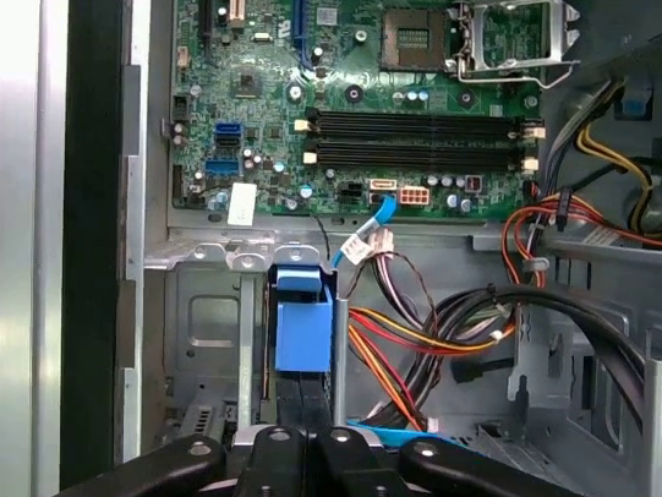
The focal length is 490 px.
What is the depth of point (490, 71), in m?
0.321
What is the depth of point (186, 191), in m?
0.325
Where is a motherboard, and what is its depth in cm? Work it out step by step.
Location: (328, 92)
Edge pixels: (174, 67), (534, 67)
Size in the image = 534 - 174 = 360 px
True size ≈ 23.3 cm
Depth = focal length * true size / size in the image = 490 * 23.3 / 360 = 31.7 cm
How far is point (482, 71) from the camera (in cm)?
32.0
